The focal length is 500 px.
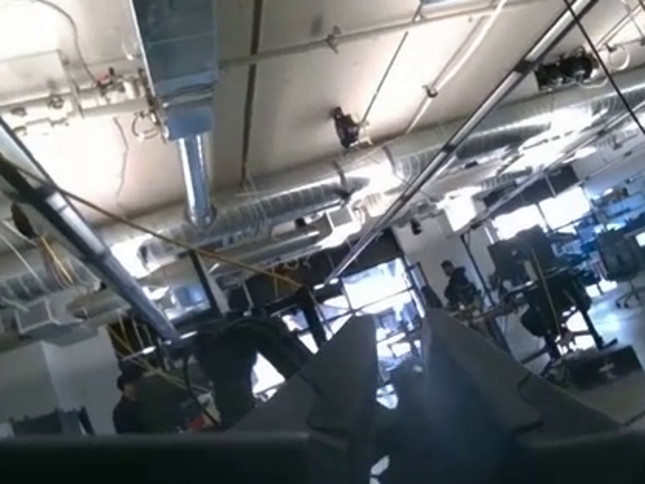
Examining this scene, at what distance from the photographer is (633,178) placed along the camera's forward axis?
456.6 cm

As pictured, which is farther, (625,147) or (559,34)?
(625,147)

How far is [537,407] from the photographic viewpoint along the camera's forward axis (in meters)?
0.063

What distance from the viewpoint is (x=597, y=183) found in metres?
4.703

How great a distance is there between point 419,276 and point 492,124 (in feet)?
5.240

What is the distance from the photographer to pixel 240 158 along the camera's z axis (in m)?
4.178

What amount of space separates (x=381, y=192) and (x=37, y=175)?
336.0 cm

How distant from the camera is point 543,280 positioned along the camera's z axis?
4.372 metres

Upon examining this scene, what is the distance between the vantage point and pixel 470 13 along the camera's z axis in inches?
133.03

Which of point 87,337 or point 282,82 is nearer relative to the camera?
point 282,82

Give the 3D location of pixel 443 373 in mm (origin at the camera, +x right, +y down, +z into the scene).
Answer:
(21, 22, 85)

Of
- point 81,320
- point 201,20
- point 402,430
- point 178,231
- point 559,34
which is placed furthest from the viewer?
point 81,320

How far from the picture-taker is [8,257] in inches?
160.57

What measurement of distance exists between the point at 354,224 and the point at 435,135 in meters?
1.214

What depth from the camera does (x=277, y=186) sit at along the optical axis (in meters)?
4.561

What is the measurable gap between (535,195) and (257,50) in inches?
126.30

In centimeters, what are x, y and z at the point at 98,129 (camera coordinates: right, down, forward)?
(-136.9, -69.3, 316.5)

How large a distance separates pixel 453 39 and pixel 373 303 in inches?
98.62

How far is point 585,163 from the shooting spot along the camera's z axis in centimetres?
479.0

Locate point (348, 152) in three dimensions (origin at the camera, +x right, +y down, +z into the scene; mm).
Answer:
(257, -846, 4740)

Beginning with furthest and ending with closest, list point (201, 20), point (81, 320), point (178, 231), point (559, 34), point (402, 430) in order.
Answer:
point (81, 320)
point (178, 231)
point (559, 34)
point (201, 20)
point (402, 430)

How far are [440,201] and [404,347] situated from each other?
1533mm

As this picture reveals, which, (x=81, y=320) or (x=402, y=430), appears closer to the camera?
(x=402, y=430)
